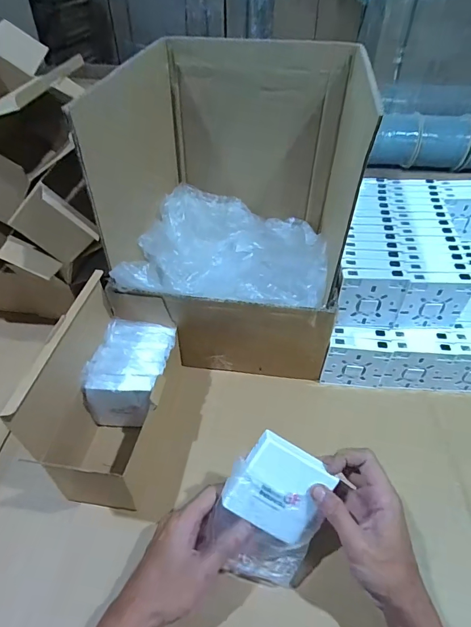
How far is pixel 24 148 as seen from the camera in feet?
2.187

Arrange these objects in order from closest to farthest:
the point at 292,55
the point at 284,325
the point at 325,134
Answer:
the point at 284,325 → the point at 292,55 → the point at 325,134

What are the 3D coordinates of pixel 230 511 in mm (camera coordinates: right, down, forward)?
(-5, 197, 387)

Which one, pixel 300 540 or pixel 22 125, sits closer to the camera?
pixel 300 540

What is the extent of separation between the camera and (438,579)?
0.416 metres

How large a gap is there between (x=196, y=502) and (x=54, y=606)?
0.189 m

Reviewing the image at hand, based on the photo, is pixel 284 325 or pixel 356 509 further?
pixel 284 325

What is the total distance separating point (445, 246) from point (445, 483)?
0.317m

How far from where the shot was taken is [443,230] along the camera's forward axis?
0.585 m

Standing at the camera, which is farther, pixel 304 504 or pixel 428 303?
pixel 428 303

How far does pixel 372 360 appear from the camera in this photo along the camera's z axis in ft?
1.804

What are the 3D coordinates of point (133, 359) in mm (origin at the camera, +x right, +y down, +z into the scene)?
(-130, 59, 496)

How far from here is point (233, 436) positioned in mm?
537

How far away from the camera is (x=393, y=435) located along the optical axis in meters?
0.540

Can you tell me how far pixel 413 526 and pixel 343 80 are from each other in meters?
0.611

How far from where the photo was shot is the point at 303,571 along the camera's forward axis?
42.0 cm

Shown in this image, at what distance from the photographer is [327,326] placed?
20.02 inches

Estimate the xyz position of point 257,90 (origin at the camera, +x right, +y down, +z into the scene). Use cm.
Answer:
(3.4, -35.1, 61.2)

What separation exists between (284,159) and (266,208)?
10.0 centimetres

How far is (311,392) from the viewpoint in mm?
576

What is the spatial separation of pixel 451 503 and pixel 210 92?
0.664 metres

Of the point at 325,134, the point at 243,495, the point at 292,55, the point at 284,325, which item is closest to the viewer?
the point at 243,495

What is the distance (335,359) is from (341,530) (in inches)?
9.82
